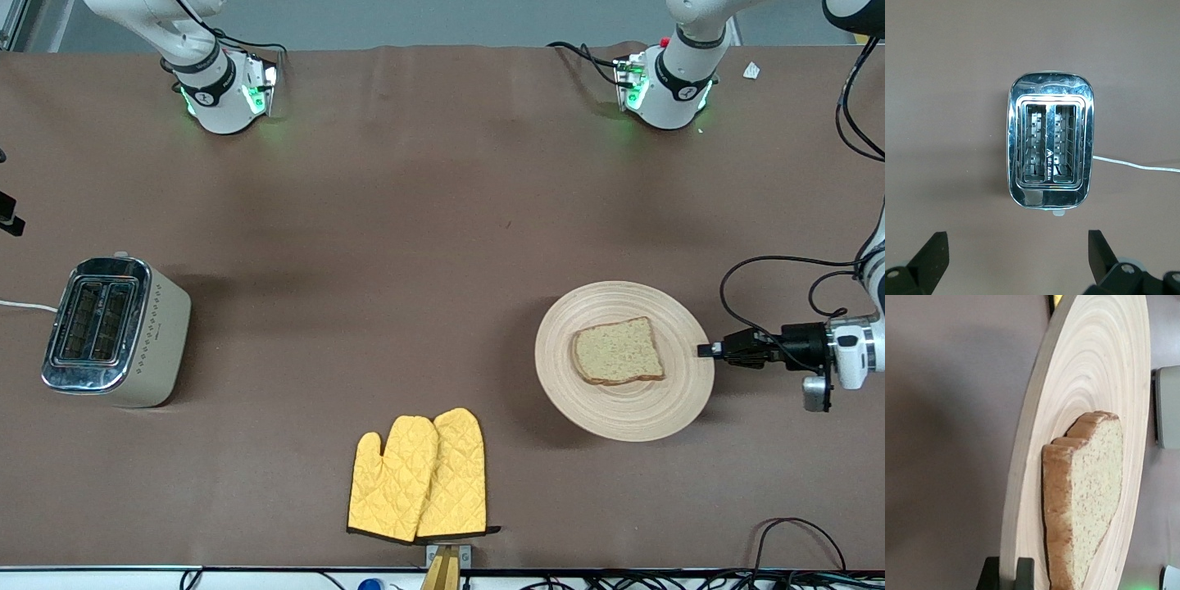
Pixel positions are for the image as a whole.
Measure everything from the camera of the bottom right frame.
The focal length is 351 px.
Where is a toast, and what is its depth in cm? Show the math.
Location: (1086, 500)
Endpoints: (1081, 415), (1081, 589)
Size in pixels = 589 − 415 = 174 px
Physical size ≈ 12.7 cm
Distance = focal length × physical size ÷ size in pixels = 351 × 12.7 ÷ 174 = 25.6 cm
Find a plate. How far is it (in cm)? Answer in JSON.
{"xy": [1091, 356], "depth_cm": 24.1}
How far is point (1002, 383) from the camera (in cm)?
41.4
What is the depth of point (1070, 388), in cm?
23.0
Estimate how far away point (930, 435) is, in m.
0.321
